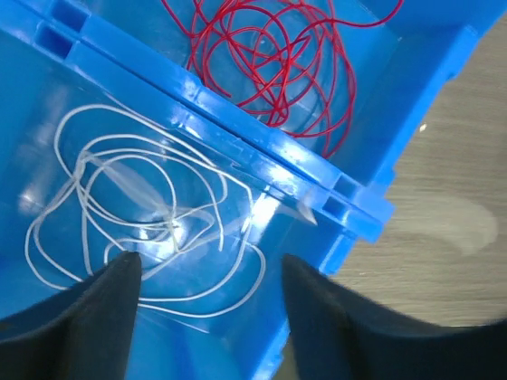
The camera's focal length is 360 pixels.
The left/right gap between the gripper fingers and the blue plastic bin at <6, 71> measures 93 millimeters left.
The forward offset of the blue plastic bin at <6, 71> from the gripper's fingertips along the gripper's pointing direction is 75 millimeters.
